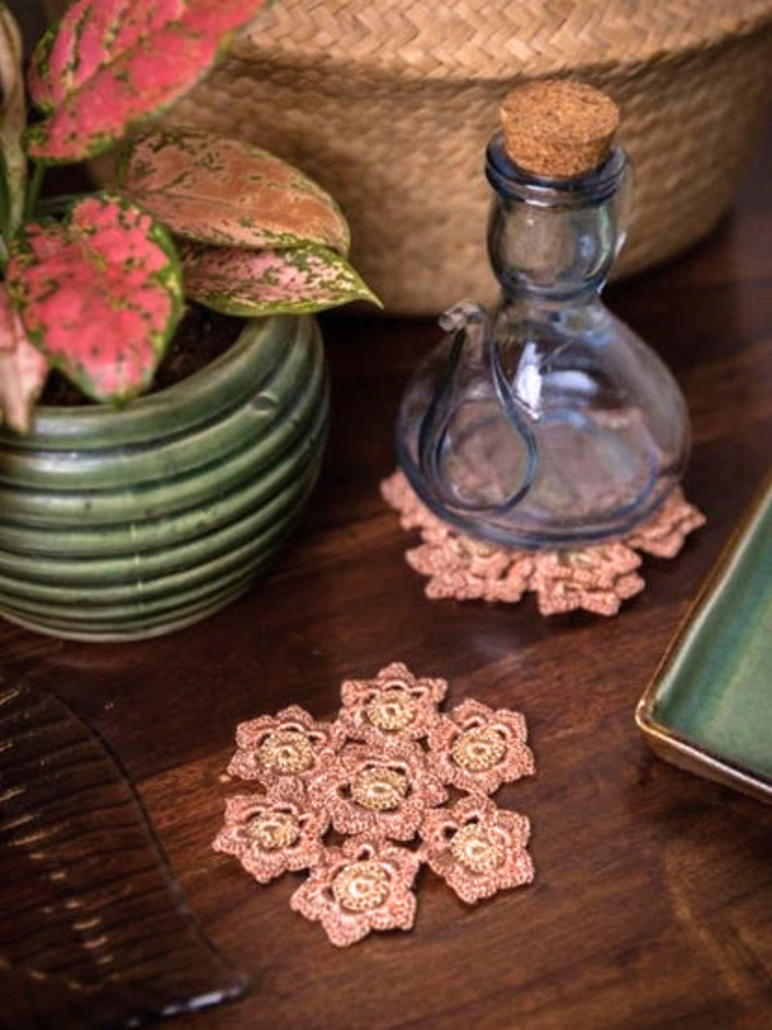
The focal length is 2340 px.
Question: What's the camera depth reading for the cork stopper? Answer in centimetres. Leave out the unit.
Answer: 74

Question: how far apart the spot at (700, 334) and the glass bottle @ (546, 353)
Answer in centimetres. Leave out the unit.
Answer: 12

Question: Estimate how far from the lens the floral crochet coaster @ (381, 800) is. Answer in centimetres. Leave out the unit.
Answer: 74

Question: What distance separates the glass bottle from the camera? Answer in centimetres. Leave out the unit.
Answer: 83

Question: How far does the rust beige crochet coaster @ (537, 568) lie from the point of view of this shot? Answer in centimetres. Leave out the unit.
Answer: 81

